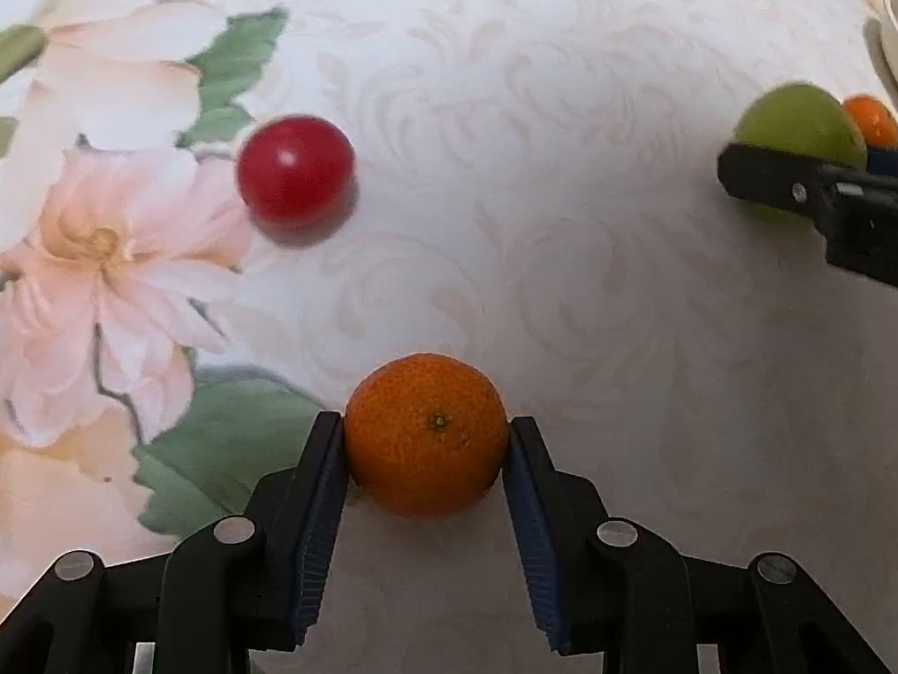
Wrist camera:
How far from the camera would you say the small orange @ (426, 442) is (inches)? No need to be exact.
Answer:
4 inches
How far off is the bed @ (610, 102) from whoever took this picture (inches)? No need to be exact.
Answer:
7 inches
